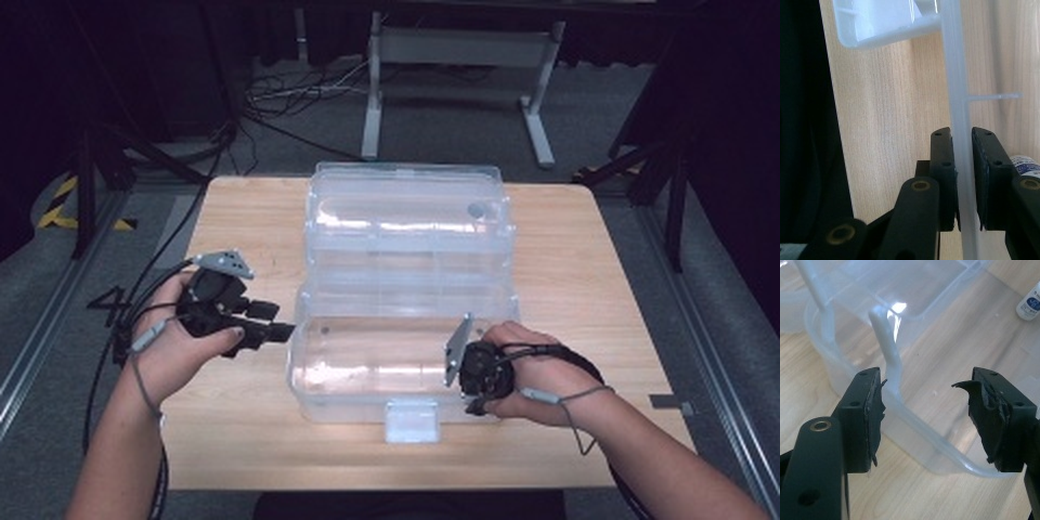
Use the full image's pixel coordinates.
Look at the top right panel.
<question>Find the depth of the spot at pixel (827, 114). Roughly is fine. Answer in a sentence.</question>
<answer>The camera sees the spot at pixel (827, 114) at a depth of 20 centimetres.</answer>
<question>What's the distance from my viewpoint to the spot at pixel (878, 98)? Roughly is fine. Answer in a sentence.</question>
<answer>The depth of the spot at pixel (878, 98) is 17 centimetres.</answer>
<question>Report the point-to-point distance between the spot at pixel (1030, 125) and the spot at pixel (787, 206). Roughly is fine. Answer in a sentence.</question>
<answer>Measured point to point, the spot at pixel (1030, 125) and the spot at pixel (787, 206) are 21 centimetres apart.</answer>
<question>Could you estimate how far the spot at pixel (787, 206) is from the camera? Roughly is fine. Answer in a sentence.</question>
<answer>From where the picture was taken, the spot at pixel (787, 206) is about 22 centimetres away.</answer>
<question>The spot at pixel (1030, 125): less than 22 centimetres from camera?</question>
<answer>yes</answer>
<question>What's the distance to the spot at pixel (913, 24) from the camera position? Roughly is fine. Answer in a sentence.</question>
<answer>The distance from the camera to the spot at pixel (913, 24) comes out to 8 centimetres.</answer>
